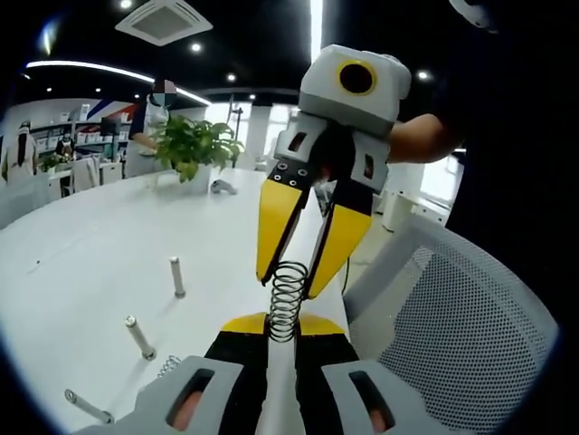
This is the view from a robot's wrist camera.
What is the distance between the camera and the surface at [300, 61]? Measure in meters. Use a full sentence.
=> The depth of the surface at [300, 61] is 2.593 meters.
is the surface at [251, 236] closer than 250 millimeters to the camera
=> No.
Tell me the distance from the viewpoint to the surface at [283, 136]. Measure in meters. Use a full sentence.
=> The surface at [283, 136] is at a depth of 0.119 meters.
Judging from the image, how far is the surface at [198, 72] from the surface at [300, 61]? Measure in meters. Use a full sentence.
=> Measured point to point, the surface at [198, 72] and the surface at [300, 61] are 2.304 meters apart.
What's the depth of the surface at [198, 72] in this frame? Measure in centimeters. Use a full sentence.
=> Seen from the camera, the surface at [198, 72] lies at a depth of 293.9 centimeters.
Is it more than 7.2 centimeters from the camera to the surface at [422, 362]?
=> Yes.
